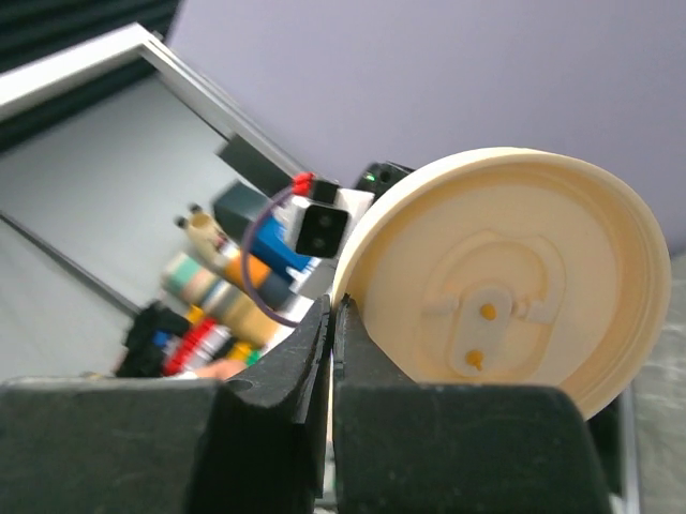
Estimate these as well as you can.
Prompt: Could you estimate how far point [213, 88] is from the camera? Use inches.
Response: about 34.2 inches

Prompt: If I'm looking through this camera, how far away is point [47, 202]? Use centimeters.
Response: about 262.4 centimeters

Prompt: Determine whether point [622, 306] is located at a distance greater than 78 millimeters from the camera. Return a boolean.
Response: true

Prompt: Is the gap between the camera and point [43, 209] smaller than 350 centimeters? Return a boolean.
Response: true

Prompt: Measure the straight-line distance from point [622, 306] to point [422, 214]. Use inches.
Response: about 3.5 inches

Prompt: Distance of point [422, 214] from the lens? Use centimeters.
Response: about 14.1 centimeters

